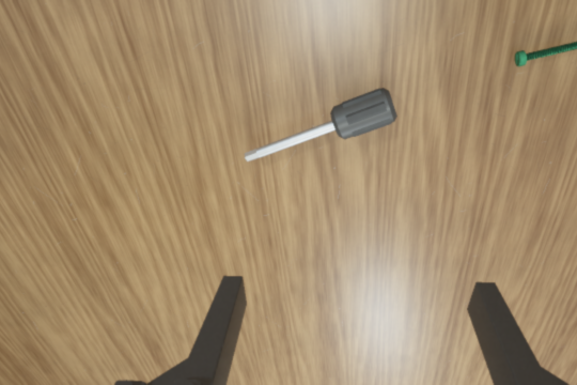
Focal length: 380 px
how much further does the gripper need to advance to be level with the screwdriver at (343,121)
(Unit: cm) 13.9
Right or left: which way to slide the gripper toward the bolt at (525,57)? right
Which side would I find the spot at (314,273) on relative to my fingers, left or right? left
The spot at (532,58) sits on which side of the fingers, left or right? right
